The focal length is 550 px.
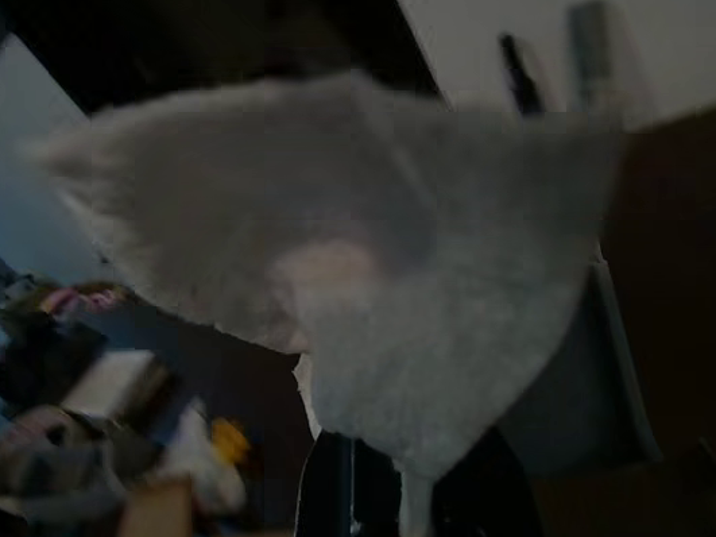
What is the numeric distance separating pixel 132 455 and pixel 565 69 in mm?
509

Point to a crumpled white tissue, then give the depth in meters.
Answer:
[351, 286], 0.071 meters

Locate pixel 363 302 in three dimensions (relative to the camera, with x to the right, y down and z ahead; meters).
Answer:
(0.001, 0.004, 0.069)

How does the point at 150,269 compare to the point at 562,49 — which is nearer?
the point at 150,269

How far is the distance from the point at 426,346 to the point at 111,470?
1.369 feet

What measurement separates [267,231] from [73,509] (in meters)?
0.437

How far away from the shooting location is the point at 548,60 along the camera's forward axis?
520 mm

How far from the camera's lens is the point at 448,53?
0.565m

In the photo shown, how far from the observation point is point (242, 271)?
77 millimetres

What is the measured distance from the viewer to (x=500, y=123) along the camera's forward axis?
67 millimetres

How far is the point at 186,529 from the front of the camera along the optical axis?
0.324m

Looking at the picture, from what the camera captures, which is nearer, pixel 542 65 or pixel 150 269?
pixel 150 269

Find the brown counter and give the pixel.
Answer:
(701, 231)

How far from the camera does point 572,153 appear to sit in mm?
70

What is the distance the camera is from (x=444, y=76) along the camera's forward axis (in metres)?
0.586

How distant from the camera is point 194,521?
0.334 meters

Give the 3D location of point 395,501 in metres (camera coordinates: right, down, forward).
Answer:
(0.005, 0.028, 0.066)
